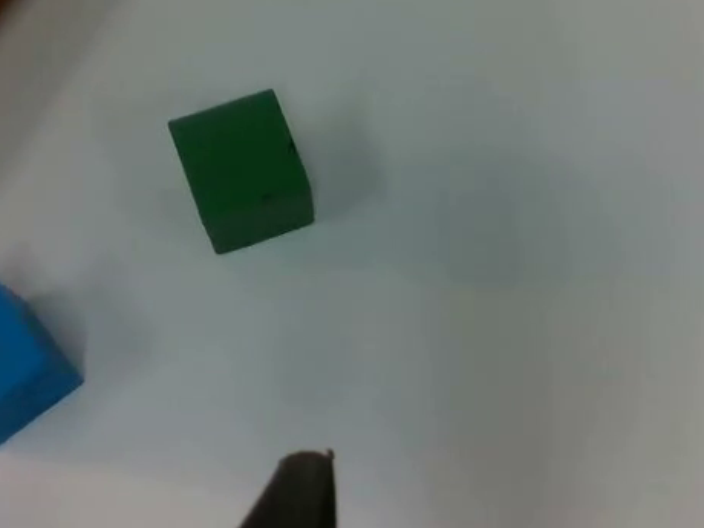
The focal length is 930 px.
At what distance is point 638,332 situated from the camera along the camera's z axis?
1.384ft

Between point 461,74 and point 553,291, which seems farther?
point 461,74

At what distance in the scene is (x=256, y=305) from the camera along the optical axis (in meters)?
0.429

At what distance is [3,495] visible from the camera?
40.5 cm

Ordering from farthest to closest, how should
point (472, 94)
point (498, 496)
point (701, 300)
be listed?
point (472, 94) > point (701, 300) > point (498, 496)

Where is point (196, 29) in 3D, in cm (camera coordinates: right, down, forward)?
(-7.8, -11.8, 47.5)

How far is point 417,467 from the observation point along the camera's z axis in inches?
15.94

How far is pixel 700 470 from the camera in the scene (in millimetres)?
403

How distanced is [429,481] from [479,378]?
0.051 meters

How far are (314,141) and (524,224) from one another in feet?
0.357

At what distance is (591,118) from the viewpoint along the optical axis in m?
0.456

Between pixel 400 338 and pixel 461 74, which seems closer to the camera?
pixel 400 338

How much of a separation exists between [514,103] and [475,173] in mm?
43

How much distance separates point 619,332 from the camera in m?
0.422

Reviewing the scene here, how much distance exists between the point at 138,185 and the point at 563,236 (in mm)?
203

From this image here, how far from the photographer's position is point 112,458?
40.9cm

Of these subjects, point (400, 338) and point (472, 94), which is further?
point (472, 94)

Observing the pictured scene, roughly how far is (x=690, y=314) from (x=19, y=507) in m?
0.307

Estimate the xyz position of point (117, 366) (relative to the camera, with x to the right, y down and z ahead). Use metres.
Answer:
(-0.105, 0.046, 0.421)

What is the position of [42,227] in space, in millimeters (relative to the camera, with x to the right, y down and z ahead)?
(-145, -17, 443)

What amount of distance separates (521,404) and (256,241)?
0.142m

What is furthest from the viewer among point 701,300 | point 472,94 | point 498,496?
point 472,94

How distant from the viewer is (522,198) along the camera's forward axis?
0.443 m
